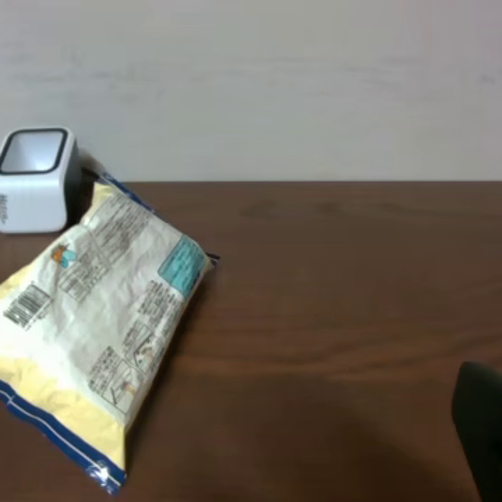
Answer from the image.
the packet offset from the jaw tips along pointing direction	141 mm
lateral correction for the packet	Left
